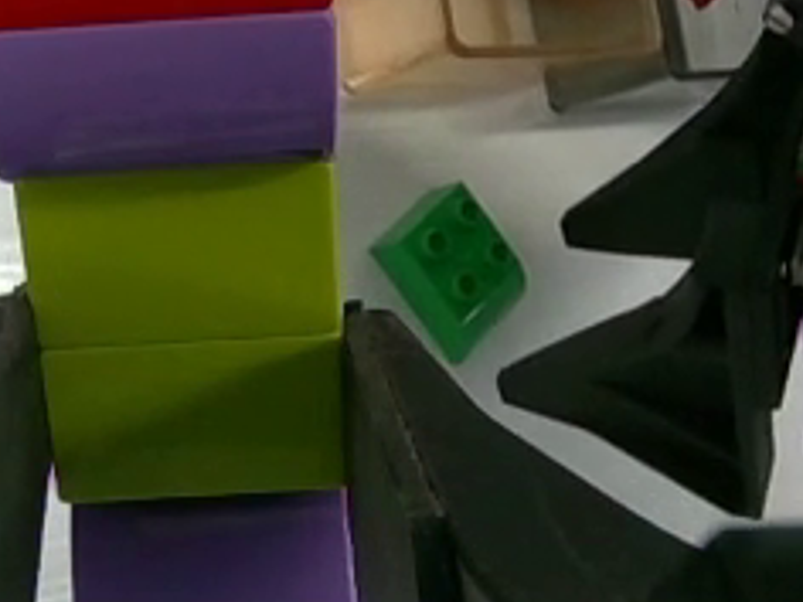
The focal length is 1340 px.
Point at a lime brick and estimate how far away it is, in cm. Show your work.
Pixel: (158, 256)
Edges: (29, 263), (335, 247)
Apparent size = √((335 - 29)² + (263 - 247)²) = 306 px
True size ≈ 3.0 cm
Depth = focal length · true size / apparent size = 1340 · 3.0 / 306 = 13.1 cm
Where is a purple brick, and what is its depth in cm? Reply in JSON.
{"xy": [195, 93], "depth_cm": 11.3}
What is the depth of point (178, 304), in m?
0.132
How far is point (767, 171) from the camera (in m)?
0.312
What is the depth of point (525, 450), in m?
0.098
